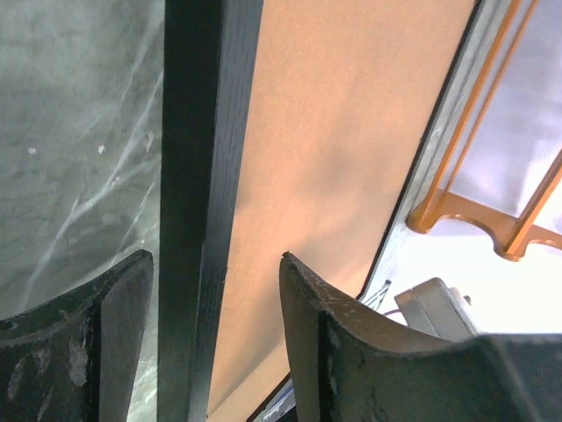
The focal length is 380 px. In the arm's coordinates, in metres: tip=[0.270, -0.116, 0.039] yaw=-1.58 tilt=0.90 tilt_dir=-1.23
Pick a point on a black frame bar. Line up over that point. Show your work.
Black frame bar: pixel (211, 31)
Going straight down, the gripper lands at: (191, 244)
Error right in the picture ≈ 0.012 m
Error up in the picture ≈ 0.078 m
Picture right, in the arm's axes = (cos(yaw), sin(yaw)) = (cos(-1.58), sin(-1.58)) = (-0.009, -1.000)
Picture up, in the arm's axes = (-sin(yaw), cos(yaw)) = (1.000, -0.009)
Move = error right * picture right + error up * picture up = 0.012 * (-0.009, -1.000) + 0.078 * (1.000, -0.009) = (0.078, -0.013) m
Target = tip + move = (0.270, -0.116) + (0.078, -0.013) = (0.348, -0.129) m
Distance to move = sqrt(0.078^2 + (-0.013)^2) = 0.079 m
Lined up before moving (within 0.02 m)? 0.079 >= 0.02, so no
